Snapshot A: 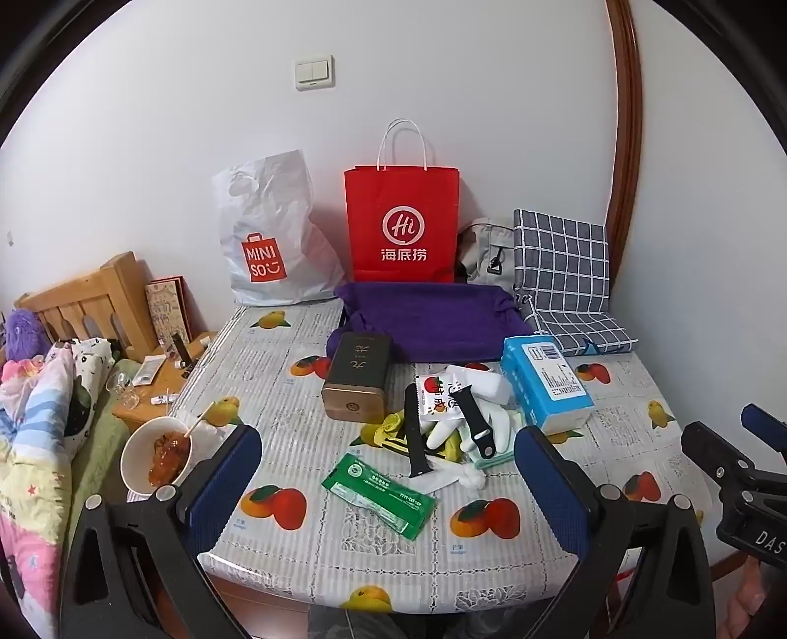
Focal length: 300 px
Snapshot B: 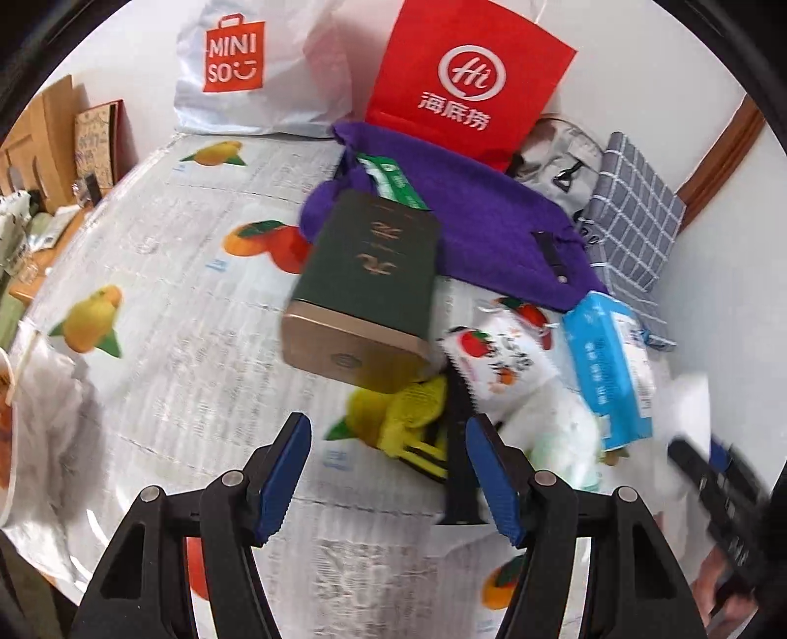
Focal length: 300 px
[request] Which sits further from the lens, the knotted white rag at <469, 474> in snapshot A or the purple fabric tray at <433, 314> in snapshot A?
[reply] The purple fabric tray
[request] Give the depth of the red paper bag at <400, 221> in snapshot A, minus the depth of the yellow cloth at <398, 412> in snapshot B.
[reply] 0.400 meters
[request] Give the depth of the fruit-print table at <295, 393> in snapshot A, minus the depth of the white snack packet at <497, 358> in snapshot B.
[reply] 0.257 meters
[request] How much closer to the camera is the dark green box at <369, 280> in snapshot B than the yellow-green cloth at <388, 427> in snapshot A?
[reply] 0.204 meters
